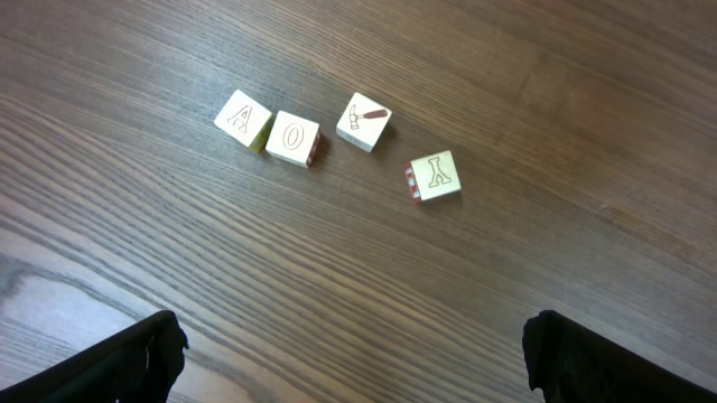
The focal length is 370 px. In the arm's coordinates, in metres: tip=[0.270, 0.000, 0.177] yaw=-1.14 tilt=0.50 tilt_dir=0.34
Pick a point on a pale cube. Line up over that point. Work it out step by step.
Pale cube: at (366, 115)
Spot straight below the gripper: (344, 255)
Gap right in the image ≈ 0.014 m
Gap up in the image ≈ 0.102 m
Image right, in the arm's axes = (cos(yaw), sin(yaw)) = (cos(-1.14), sin(-1.14)) = (0.418, -0.909)
Image up, in the arm's axes = (-sin(yaw), cos(yaw)) = (0.909, 0.418)
Move = gap right * image right + gap up * image up = 0.014 * (0.418, -0.909) + 0.102 * (0.909, 0.418) = (0.099, 0.030) m
Goal = tip + move = (0.270, 0.000) + (0.099, 0.030) = (0.369, 0.030) m
Length of the move = sqrt(0.099^2 + 0.030^2) = 0.103 m
Already lined up (within 0.02 m)? 0.103 >= 0.02, so no
